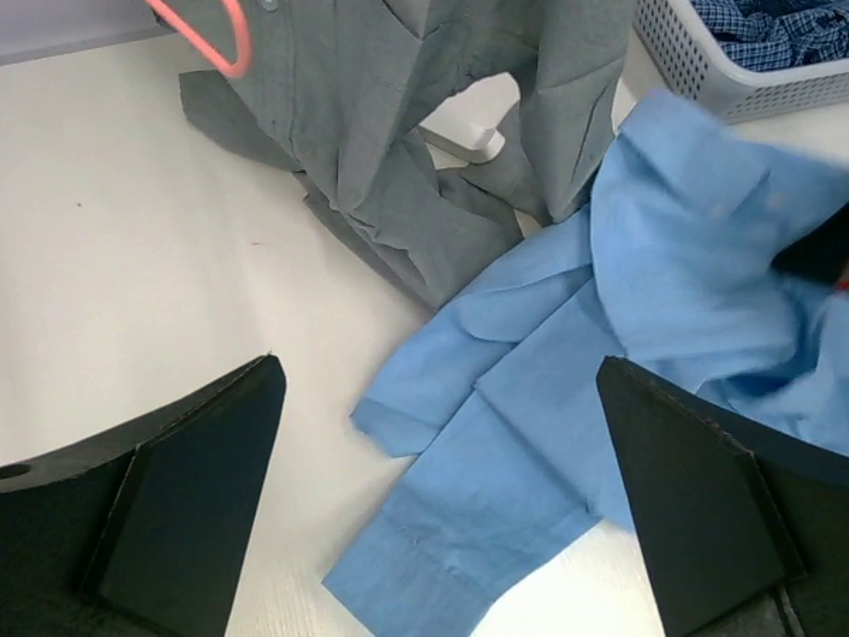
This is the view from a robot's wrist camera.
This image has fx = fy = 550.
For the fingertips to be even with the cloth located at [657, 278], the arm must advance 0.164 meters.
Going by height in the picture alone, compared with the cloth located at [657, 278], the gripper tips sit lower.
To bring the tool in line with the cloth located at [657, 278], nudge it right.
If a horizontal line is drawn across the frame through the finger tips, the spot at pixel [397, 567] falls below it.
